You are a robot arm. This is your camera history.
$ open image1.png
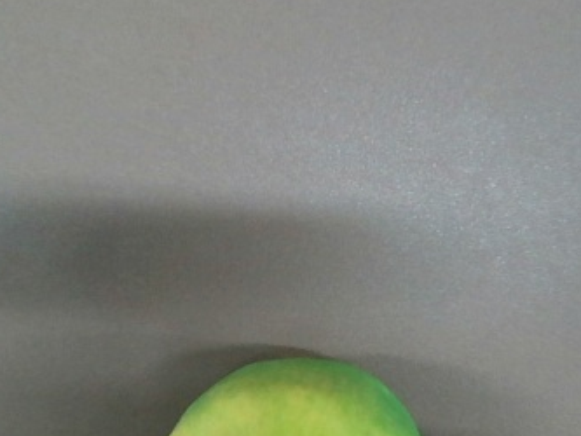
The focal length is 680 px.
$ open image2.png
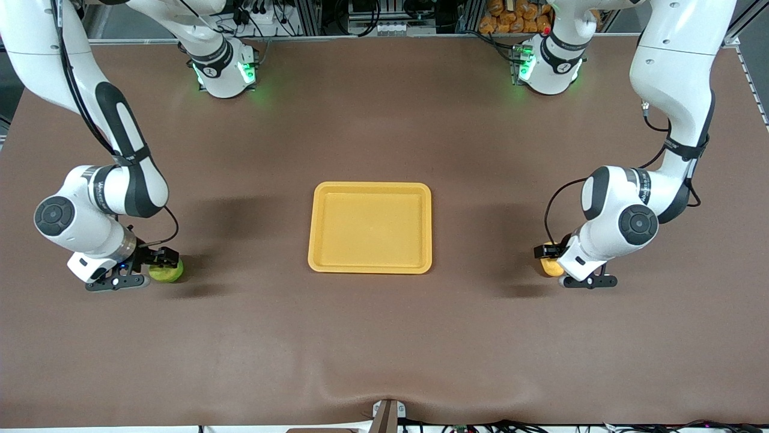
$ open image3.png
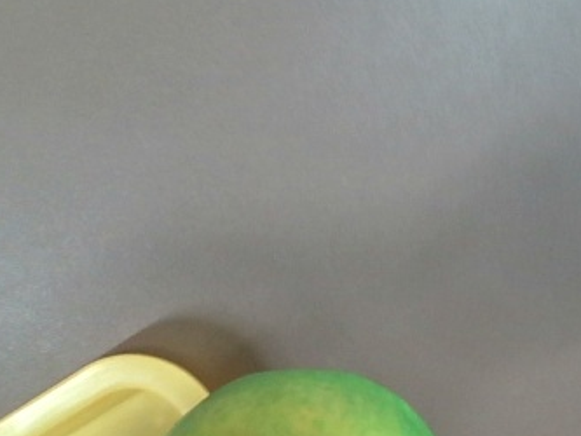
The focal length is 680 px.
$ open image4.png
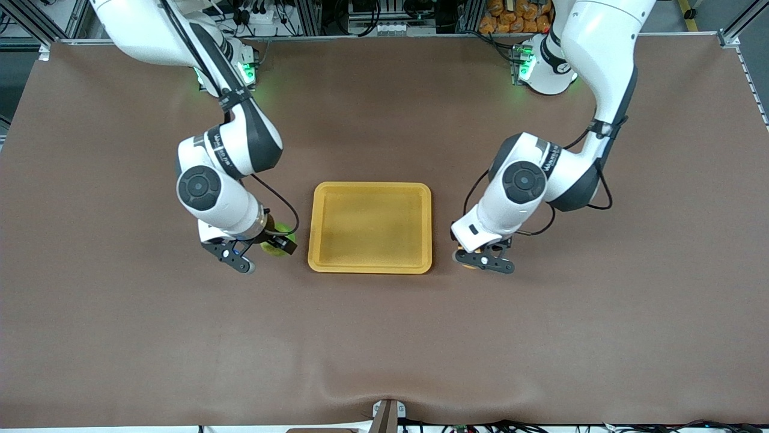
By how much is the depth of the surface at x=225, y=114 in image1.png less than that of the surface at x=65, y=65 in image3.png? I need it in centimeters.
8.2 centimetres.
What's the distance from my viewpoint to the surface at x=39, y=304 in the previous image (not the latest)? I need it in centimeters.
30.1 centimetres.
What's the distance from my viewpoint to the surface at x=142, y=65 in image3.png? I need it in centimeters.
28.6 centimetres.
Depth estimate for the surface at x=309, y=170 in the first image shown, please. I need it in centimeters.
20.5 centimetres.
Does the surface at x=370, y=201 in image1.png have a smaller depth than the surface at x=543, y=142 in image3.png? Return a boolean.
True
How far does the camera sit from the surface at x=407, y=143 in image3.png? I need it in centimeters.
27.9 centimetres.
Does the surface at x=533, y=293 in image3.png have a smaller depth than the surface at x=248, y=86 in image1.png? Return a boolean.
False
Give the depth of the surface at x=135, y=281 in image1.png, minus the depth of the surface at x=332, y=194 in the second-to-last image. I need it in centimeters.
-7.6 centimetres.
